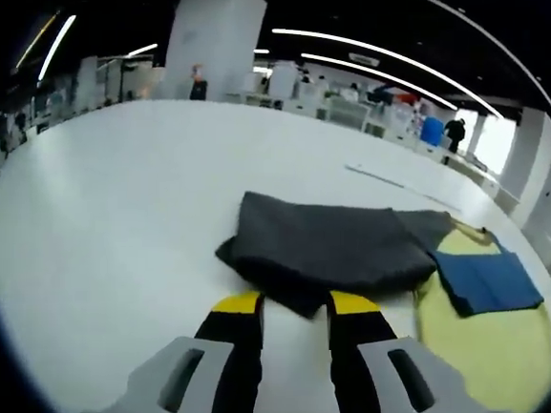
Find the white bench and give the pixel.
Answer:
(114, 194)

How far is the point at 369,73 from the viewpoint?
4782mm

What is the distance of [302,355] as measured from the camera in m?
0.095

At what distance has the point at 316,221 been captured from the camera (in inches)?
7.57

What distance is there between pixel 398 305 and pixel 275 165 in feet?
0.867

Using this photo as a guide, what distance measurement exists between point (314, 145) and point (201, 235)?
381 millimetres

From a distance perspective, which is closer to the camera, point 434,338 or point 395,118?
point 434,338

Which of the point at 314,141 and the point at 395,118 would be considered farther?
the point at 395,118

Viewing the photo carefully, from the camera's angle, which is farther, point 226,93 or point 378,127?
point 226,93

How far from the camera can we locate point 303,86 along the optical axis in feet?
6.704

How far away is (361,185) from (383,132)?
2061 mm

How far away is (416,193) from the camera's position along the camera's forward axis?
337mm

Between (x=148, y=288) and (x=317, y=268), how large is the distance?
12.2 cm

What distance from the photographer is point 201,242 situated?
16.2 centimetres

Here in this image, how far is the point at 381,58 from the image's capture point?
4.111 m

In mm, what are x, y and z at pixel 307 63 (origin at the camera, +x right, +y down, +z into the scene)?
(873, -4476, 5133)

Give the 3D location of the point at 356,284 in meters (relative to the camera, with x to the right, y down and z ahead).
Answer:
(0.055, 0.054, 0.124)

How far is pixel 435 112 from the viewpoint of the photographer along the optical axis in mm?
4128
